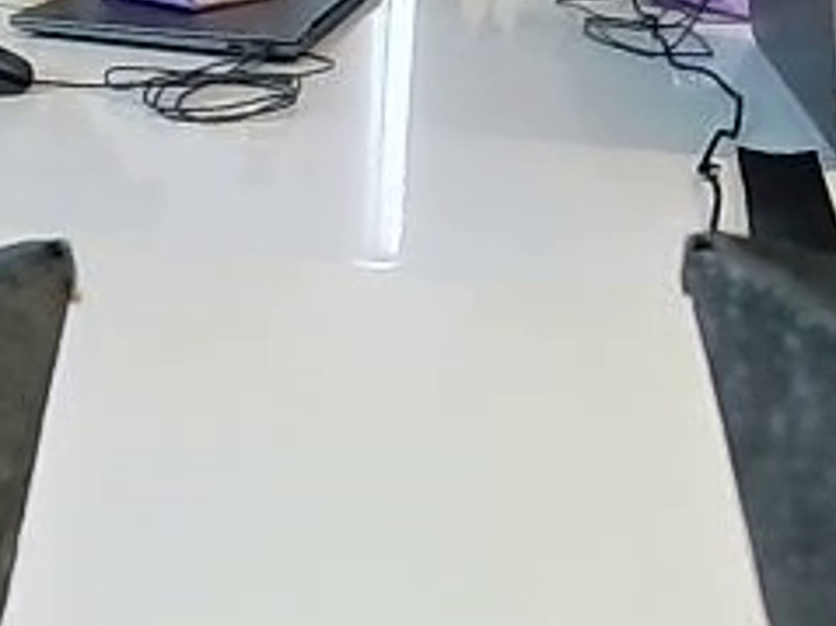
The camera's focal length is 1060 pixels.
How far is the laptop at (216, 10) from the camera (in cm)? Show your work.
True span ≈ 26.8 cm
Opposite edges: (22, 10), (355, 10)
Span in the image = 355 − 22 = 333 px
Distance = focal length × true span / span in the image = 1060 × 26.8 / 333 = 85.3 cm
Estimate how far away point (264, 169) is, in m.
0.597
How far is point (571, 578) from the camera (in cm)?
31.1
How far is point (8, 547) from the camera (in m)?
0.088
